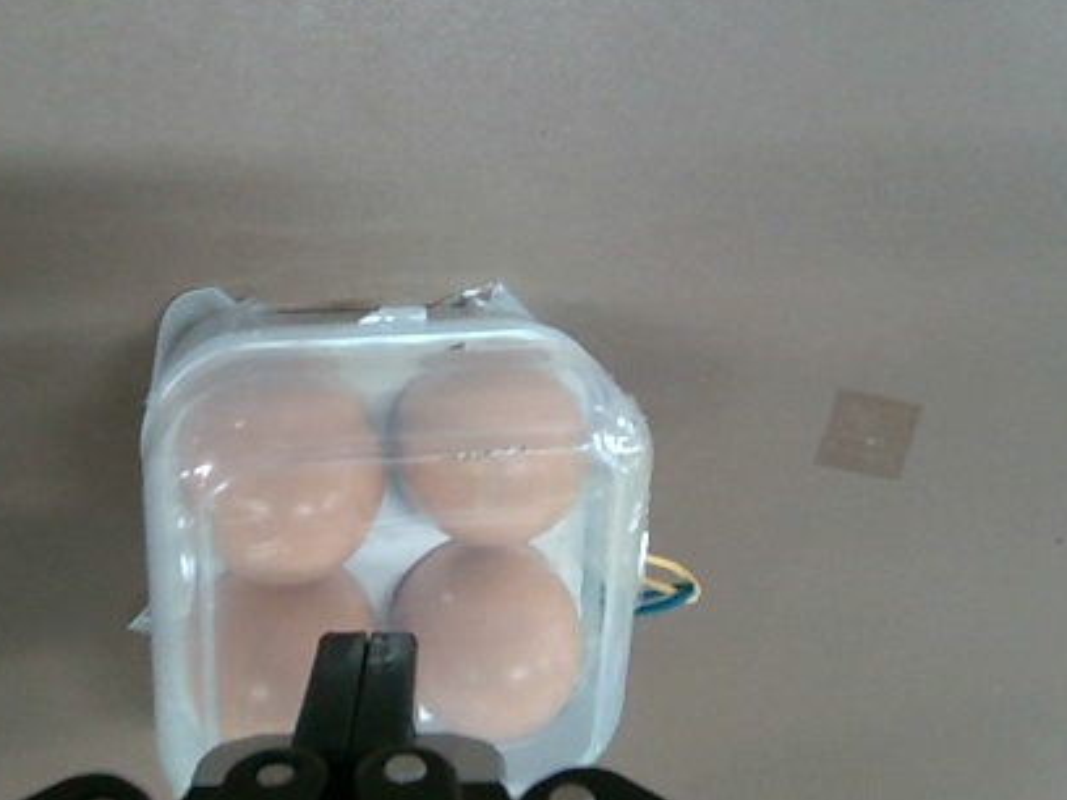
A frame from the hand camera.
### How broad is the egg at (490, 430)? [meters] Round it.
roughly 0.04 m

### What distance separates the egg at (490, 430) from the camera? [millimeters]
roughly 202 mm

